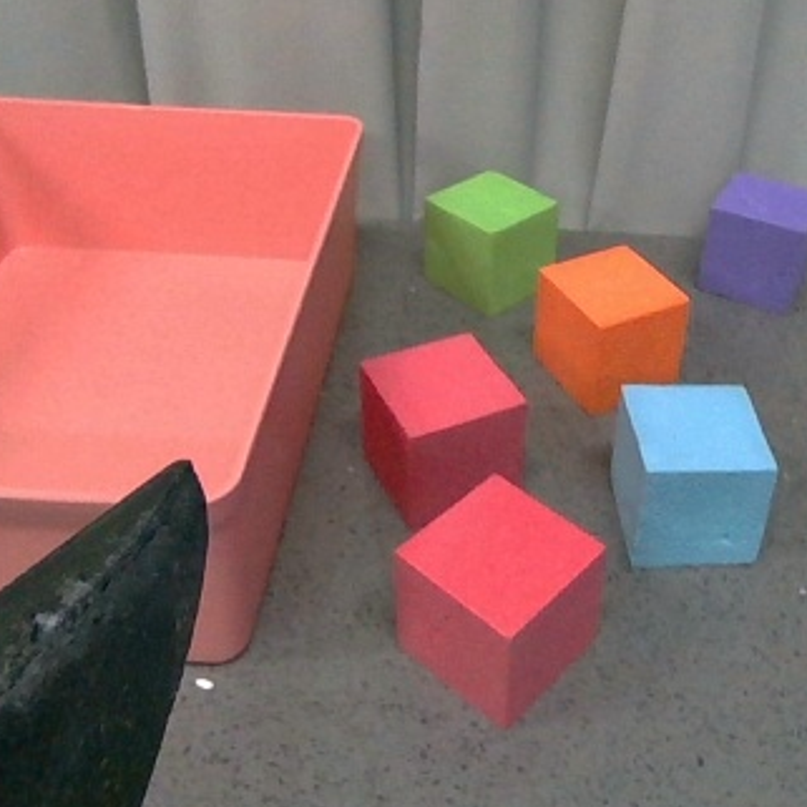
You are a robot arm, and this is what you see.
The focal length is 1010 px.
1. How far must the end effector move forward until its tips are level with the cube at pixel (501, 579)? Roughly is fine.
20 centimetres
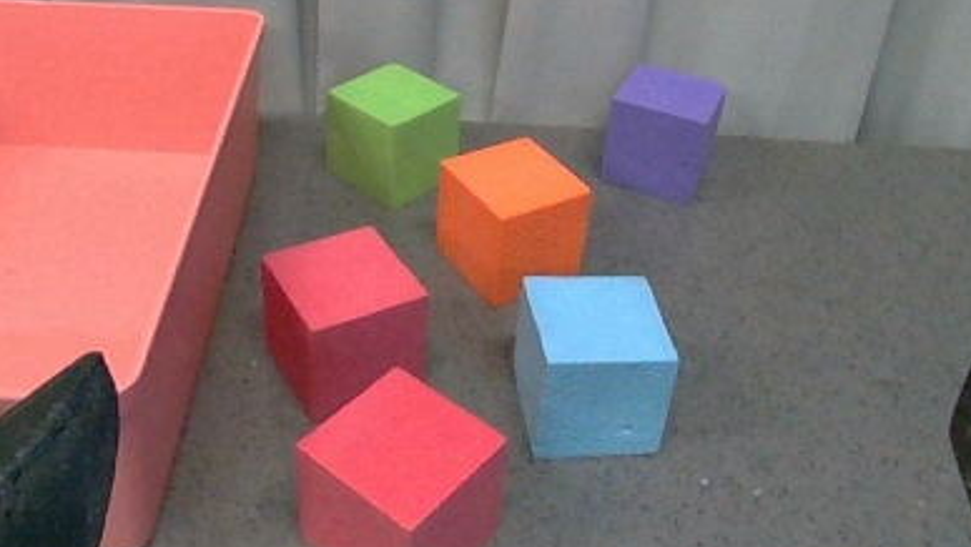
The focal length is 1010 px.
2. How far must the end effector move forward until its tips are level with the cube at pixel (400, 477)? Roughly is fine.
20 centimetres
